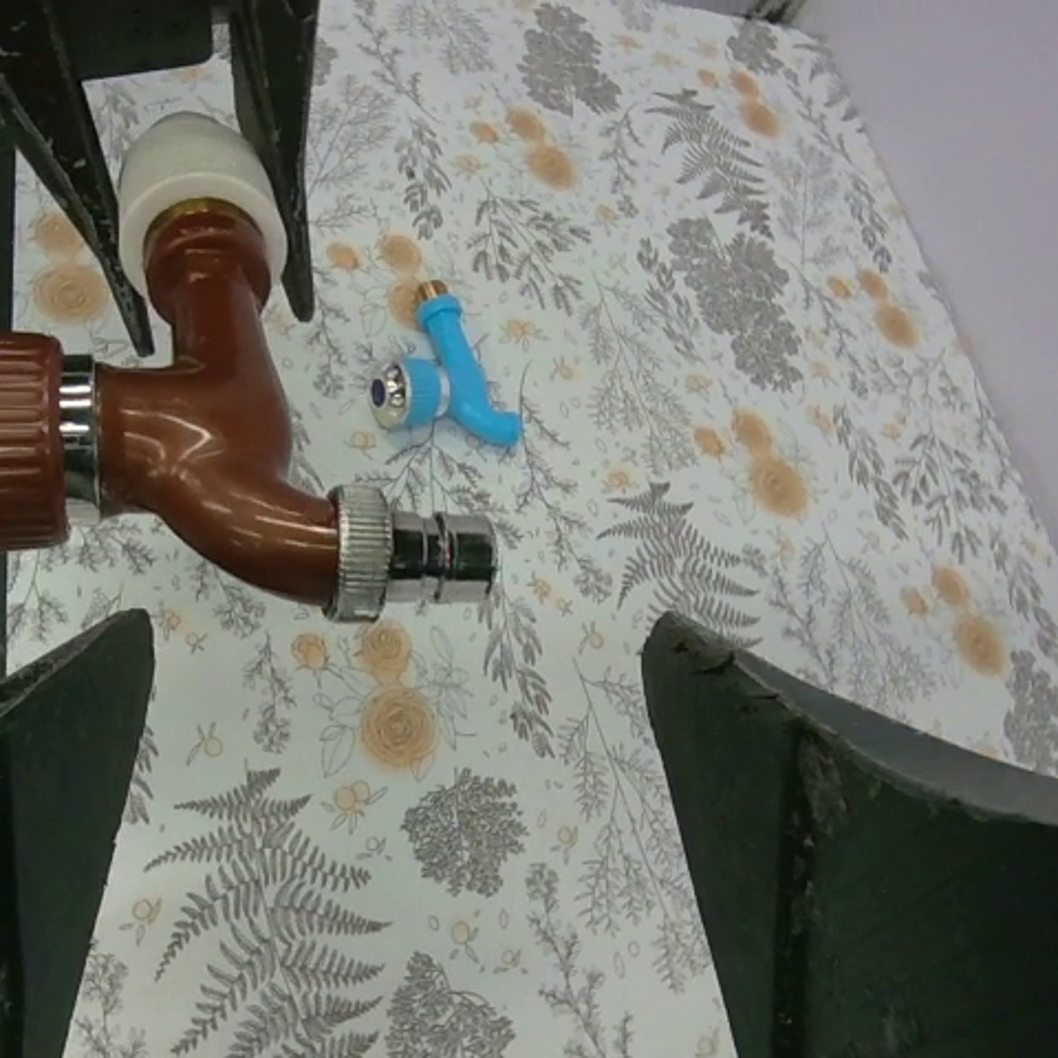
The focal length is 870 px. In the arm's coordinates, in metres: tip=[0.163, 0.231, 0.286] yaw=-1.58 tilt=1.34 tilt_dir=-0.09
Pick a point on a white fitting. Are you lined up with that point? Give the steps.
White fitting: pixel (188, 155)
Where the gripper would land if lowered straight down: (205, 824)
Error right in the image ~ -0.045 m
Error up in the image ~ 0.111 m
Image right, in the arm's axes = (cos(yaw), sin(yaw)) = (cos(-1.58), sin(-1.58)) = (-0.009, -1.000)
Image up, in the arm's axes = (-sin(yaw), cos(yaw)) = (1.000, -0.009)
Move = error right * image right + error up * image up = -0.045 * (-0.009, -1.000) + 0.111 * (1.000, -0.009) = (0.111, 0.044) m
Target = tip + move = (0.163, 0.231) + (0.111, 0.044) = (0.274, 0.275) m
Length of the move = sqrt(0.111**2 + 0.044**2) = 0.119 m
Lined up (within 0.02 m)? 0.119 >= 0.02, so no
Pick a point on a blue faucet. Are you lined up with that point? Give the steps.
Blue faucet: pixel (415, 391)
Where the gripper would land if lowered straight down: (205, 824)
Error right in the image ~ 0.087 m
Error up in the image ~ 0.219 m
Image right, in the arm's axes = (cos(yaw), sin(yaw)) = (cos(-1.58), sin(-1.58)) = (-0.009, -1.000)
Image up, in the arm's axes = (-sin(yaw), cos(yaw)) = (1.000, -0.009)
Move = error right * image right + error up * image up = 0.087 * (-0.009, -1.000) + 0.219 * (1.000, -0.009) = (0.218, -0.089) m
Target = tip + move = (0.163, 0.231) + (0.218, -0.089) = (0.381, 0.142) m
Length of the move = sqrt(0.218**2 + (-0.089)**2) = 0.235 m
Lined up (within 0.02 m)? 0.235 >= 0.02, so no
